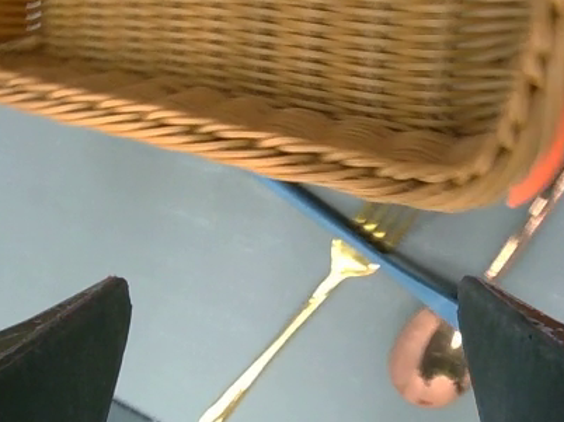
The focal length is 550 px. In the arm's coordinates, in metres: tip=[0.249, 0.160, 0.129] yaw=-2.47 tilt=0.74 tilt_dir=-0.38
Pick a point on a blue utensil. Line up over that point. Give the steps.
Blue utensil: pixel (373, 254)
Spot straight below the gripper: (401, 202)
Error right in the picture ~ -0.011 m
Error up in the picture ~ -0.025 m
Picture right, in the arm's axes = (cos(yaw), sin(yaw)) = (cos(-2.47), sin(-2.47)) = (-0.783, -0.622)
Picture up, in the arm's axes = (-sin(yaw), cos(yaw)) = (0.622, -0.783)
Move = error right * picture right + error up * picture up = -0.011 * (-0.783, -0.622) + (-0.025) * (0.622, -0.783) = (-0.007, 0.026) m
Goal = tip + move = (0.249, 0.160) + (-0.007, 0.026) = (0.242, 0.186) m
Distance to move = sqrt((-0.007)**2 + 0.026**2) = 0.027 m
Lined up before moving (within 0.02 m)? 0.027 >= 0.02, so no
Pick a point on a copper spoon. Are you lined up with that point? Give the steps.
Copper spoon: pixel (431, 366)
Spot straight below the gripper: (401, 202)
Error right in the picture ~ 0.021 m
Error up in the picture ~ -0.072 m
Picture right, in the arm's axes = (cos(yaw), sin(yaw)) = (cos(-2.47), sin(-2.47)) = (-0.783, -0.622)
Picture up, in the arm's axes = (-sin(yaw), cos(yaw)) = (0.622, -0.783)
Move = error right * picture right + error up * picture up = 0.021 * (-0.783, -0.622) + (-0.072) * (0.622, -0.783) = (-0.061, 0.043) m
Goal = tip + move = (0.249, 0.160) + (-0.061, 0.043) = (0.188, 0.203) m
Distance to move = sqrt((-0.061)**2 + 0.043**2) = 0.075 m
Lined up (within 0.02 m)? 0.075 >= 0.02, so no
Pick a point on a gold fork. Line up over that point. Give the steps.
Gold fork: pixel (285, 335)
Spot straight below the gripper: (401, 202)
Error right in the picture ~ -0.062 m
Error up in the picture ~ -0.082 m
Picture right, in the arm's axes = (cos(yaw), sin(yaw)) = (cos(-2.47), sin(-2.47)) = (-0.783, -0.622)
Picture up, in the arm's axes = (-sin(yaw), cos(yaw)) = (0.622, -0.783)
Move = error right * picture right + error up * picture up = -0.062 * (-0.783, -0.622) + (-0.082) * (0.622, -0.783) = (-0.002, 0.103) m
Goal = tip + move = (0.249, 0.160) + (-0.002, 0.103) = (0.247, 0.263) m
Distance to move = sqrt((-0.002)**2 + 0.103**2) = 0.103 m
Lined up before moving (within 0.02 m)? 0.103 >= 0.02, so no
